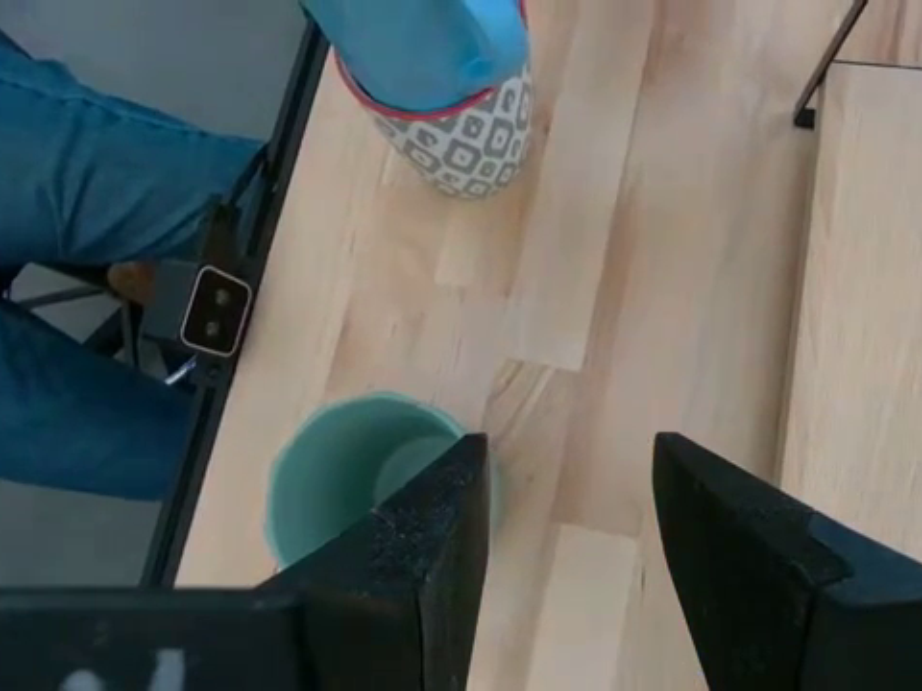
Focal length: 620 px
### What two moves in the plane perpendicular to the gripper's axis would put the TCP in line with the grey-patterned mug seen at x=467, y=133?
Left: 0.033 metres, up: 0.048 metres.

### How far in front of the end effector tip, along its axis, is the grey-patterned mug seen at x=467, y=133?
0.187 metres.

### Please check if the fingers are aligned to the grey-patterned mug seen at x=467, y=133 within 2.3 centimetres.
Nope.

